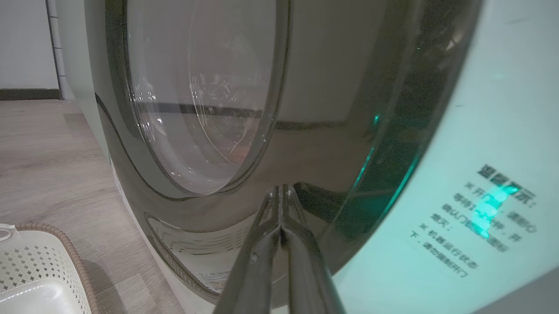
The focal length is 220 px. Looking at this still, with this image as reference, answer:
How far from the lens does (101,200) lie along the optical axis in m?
0.607

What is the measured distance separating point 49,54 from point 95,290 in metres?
0.926

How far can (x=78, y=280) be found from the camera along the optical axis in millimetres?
334

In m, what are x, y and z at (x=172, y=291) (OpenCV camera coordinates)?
(-0.250, 0.313, 0.490)

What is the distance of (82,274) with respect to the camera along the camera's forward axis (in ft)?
1.088

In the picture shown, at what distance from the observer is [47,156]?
2.132 feet

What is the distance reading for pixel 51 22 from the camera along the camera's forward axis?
71.4 centimetres

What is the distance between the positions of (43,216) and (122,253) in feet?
0.747

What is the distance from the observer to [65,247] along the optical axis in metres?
0.352

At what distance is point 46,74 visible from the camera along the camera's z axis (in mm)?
816

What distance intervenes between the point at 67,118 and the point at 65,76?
0.182 m

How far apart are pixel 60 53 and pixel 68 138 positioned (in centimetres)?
34.9

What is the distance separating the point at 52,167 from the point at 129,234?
35.6 centimetres

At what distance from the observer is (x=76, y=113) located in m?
0.866

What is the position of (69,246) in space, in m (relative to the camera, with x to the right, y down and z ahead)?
(-0.364, 0.153, 0.353)

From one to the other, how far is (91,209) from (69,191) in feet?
0.304

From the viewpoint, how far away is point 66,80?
84.7 cm

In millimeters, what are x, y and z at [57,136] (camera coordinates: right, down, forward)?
(-793, -78, 727)
